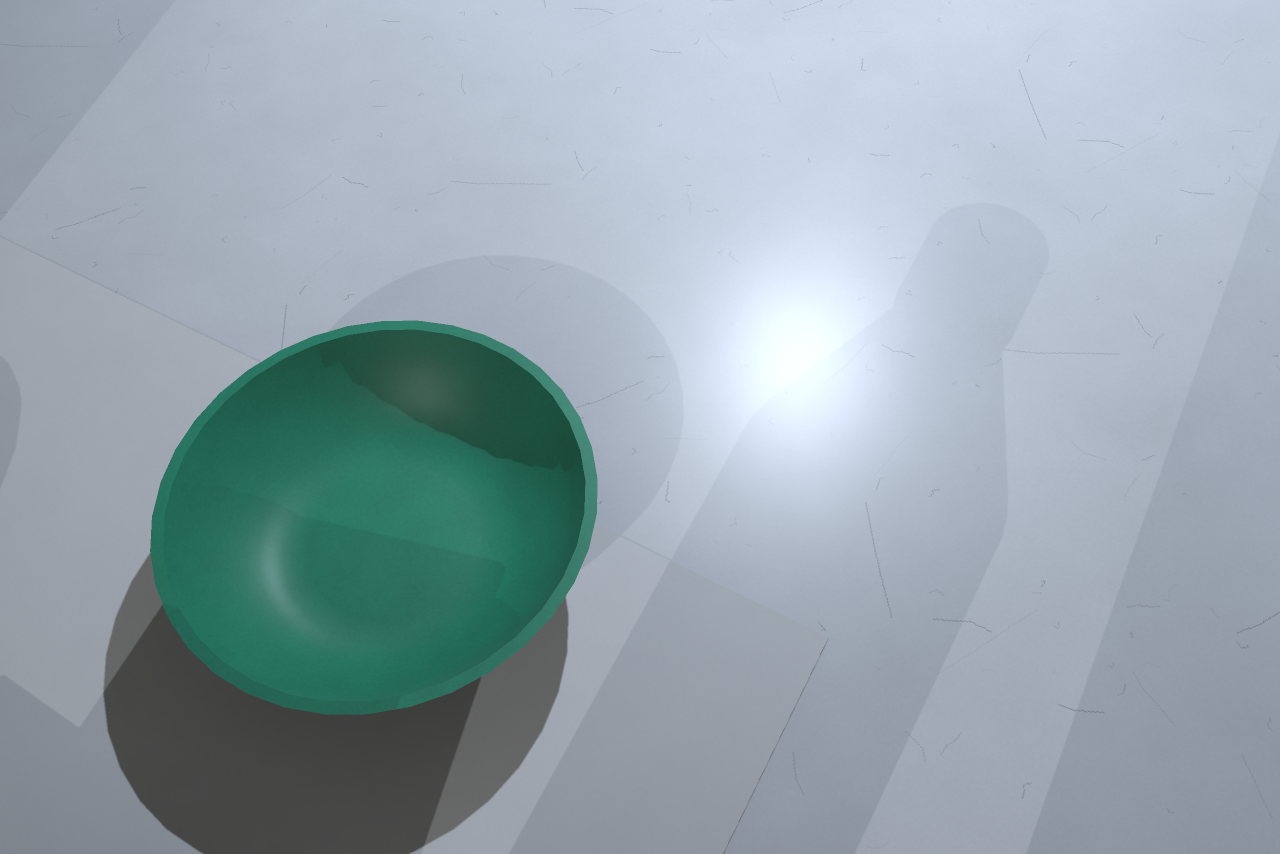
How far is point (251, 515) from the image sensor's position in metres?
0.305

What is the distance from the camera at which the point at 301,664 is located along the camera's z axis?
28.0cm

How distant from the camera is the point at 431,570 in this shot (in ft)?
0.989

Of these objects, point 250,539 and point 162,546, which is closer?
point 162,546

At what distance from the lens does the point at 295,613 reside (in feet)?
0.967

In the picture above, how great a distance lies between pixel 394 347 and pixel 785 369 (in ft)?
0.359

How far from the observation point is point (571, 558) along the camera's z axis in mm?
277

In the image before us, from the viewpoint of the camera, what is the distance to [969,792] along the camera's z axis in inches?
10.78

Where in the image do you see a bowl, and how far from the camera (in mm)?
[374, 517], 310 mm

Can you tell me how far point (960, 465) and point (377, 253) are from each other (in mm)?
184

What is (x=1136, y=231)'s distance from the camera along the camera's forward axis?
36.2cm

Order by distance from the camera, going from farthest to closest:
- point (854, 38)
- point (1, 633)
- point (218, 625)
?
point (854, 38) → point (1, 633) → point (218, 625)

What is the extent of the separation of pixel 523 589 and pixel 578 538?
0.074 feet

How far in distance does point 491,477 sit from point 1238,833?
0.648 ft

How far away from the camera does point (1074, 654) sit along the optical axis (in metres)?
0.291

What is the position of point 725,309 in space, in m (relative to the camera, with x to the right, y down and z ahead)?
(0.025, -0.035, 0.349)

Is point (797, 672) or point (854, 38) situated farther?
point (854, 38)

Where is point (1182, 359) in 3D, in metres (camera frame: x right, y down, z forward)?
(0.155, -0.019, 0.337)
